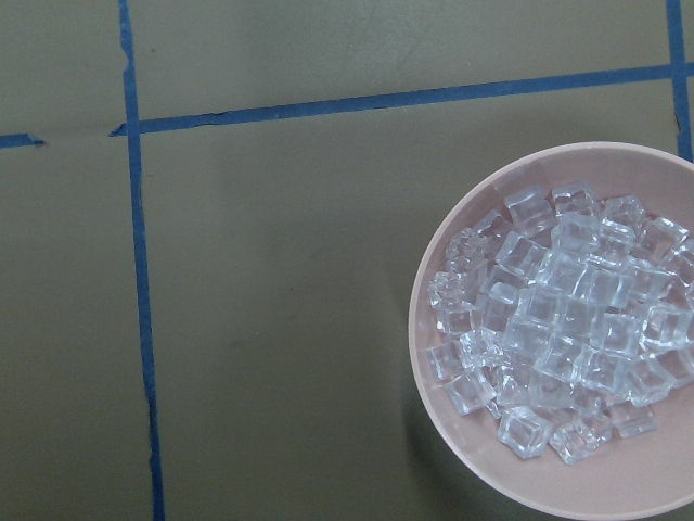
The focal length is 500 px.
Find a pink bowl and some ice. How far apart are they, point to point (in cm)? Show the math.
Pink bowl: pixel (640, 477), depth ~ 29.1 cm
Ice: pixel (524, 431), depth ~ 31.4 cm
Offset in the image plane ~ 6.3 cm
Depth offset = 31.4 - 29.1 = 2.3 cm
Total distance = sqrt(offset in the image plane**2 + depth offset**2) = sqrt(6.3**2 + 2.3**2) = 6.7 cm
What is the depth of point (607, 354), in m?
0.304
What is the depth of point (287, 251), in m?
0.378
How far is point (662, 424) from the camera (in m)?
0.312
